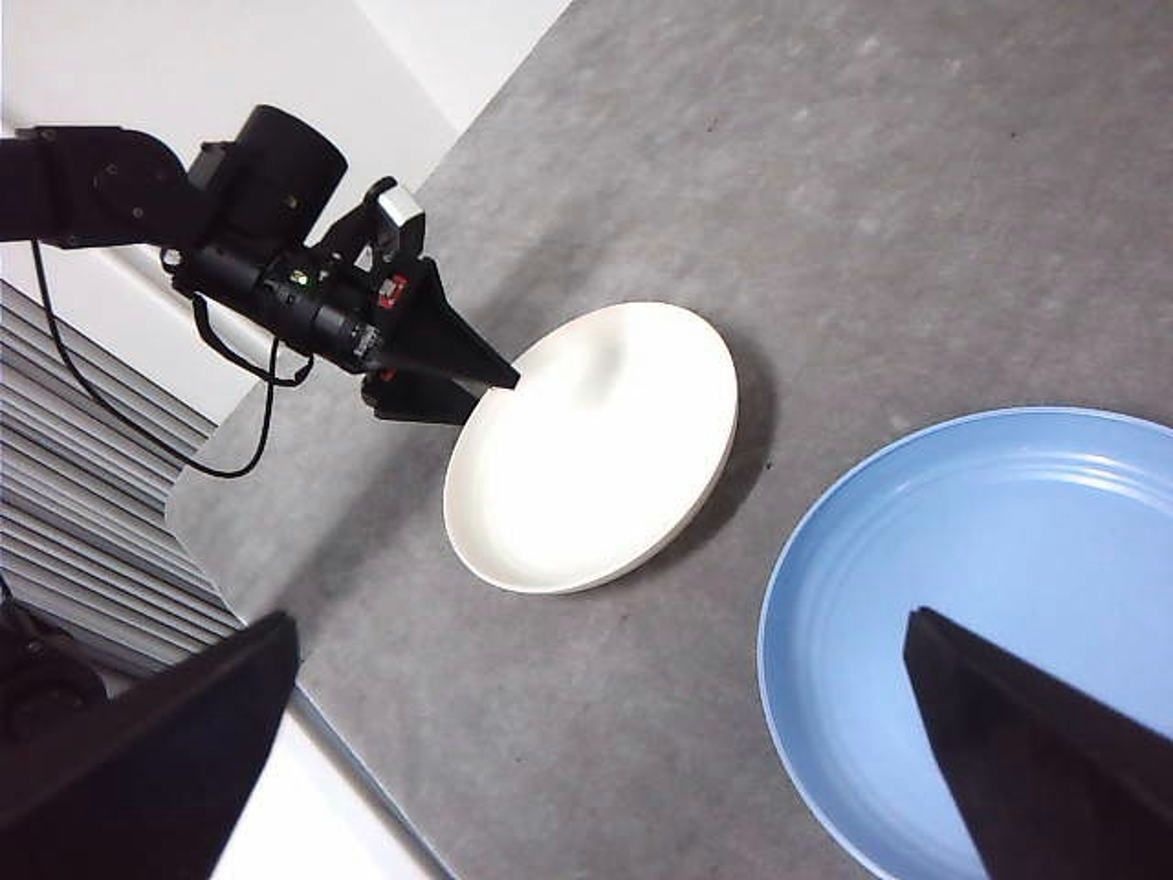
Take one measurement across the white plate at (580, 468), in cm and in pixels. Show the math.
Physical span ~ 18.9 cm
Edges: (473, 570), (713, 330)
Span in pixels = sqrt((713 - 473)**2 + (570 - 330)**2) = 339 px
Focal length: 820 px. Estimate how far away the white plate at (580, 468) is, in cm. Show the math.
Distance from the camera = focal length * physical span / span in pixels = 820 * 18.9 / 339 = 45.7 cm
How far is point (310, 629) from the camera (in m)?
0.548
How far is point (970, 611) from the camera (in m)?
0.332
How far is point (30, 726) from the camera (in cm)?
39.8
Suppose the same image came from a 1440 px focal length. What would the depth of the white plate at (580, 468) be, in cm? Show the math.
Distance from the camera = focal length * physical span / span in pixels = 1440 * 18.9 / 339 = 80.3 cm
